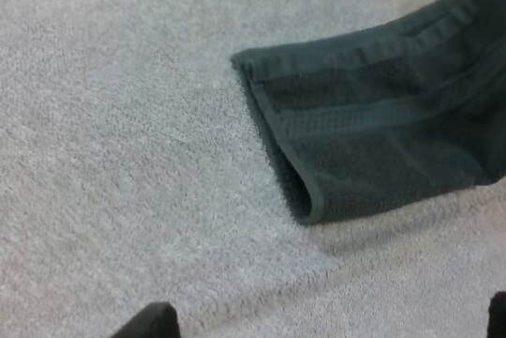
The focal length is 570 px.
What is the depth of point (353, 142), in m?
0.40
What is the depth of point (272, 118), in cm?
38.8
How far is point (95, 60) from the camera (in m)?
0.35
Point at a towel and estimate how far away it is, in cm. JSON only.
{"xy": [422, 106], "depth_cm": 43.7}
